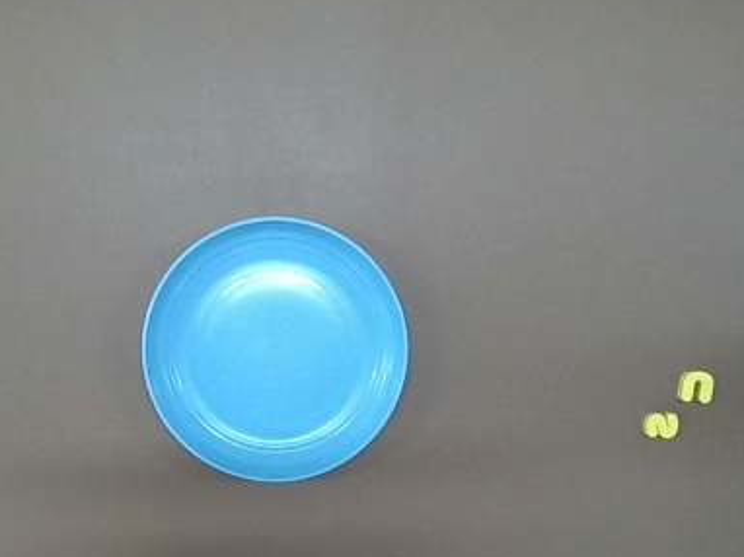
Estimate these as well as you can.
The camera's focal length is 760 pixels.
Operator: Range to the blue plate located at (273, 335)? Tell me briefly.
Robot: Around 578mm.
Operator: For the blue plate located at (273, 335), is its width over 400mm? Answer yes or no.
Robot: No.
